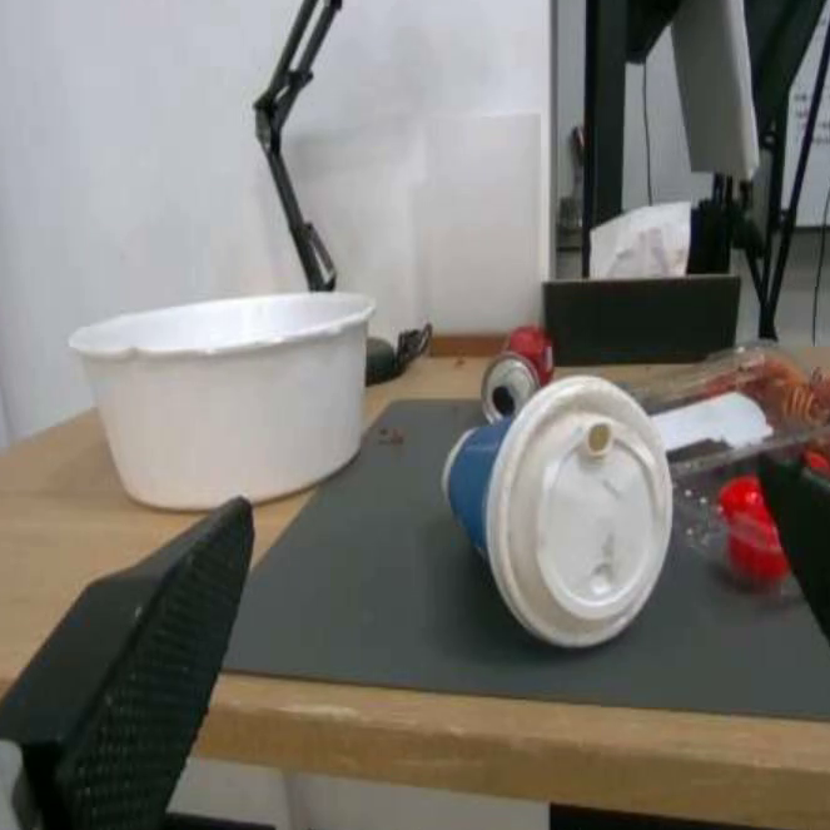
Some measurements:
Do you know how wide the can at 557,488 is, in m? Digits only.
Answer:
0.087
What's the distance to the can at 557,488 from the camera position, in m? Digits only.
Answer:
0.250
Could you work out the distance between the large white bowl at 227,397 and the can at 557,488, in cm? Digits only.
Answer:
23.6
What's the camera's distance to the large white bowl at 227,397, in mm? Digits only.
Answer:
391
